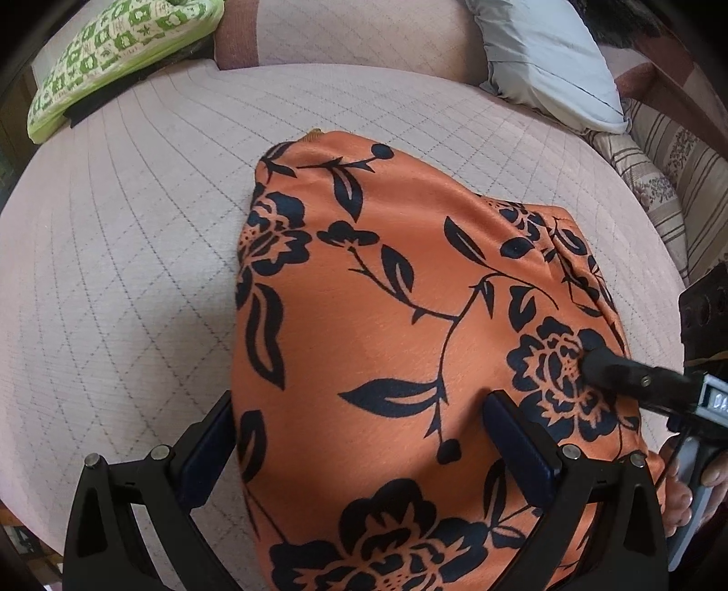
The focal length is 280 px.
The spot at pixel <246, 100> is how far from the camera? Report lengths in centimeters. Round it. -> 25 cm.
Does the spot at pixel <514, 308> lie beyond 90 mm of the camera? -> Yes.
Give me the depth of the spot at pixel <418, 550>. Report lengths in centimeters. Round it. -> 7 cm.
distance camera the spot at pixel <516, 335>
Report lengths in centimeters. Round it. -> 11 cm.
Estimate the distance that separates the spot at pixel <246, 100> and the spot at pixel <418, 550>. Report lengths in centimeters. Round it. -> 42 cm.
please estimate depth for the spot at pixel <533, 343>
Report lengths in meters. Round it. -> 0.11 m.
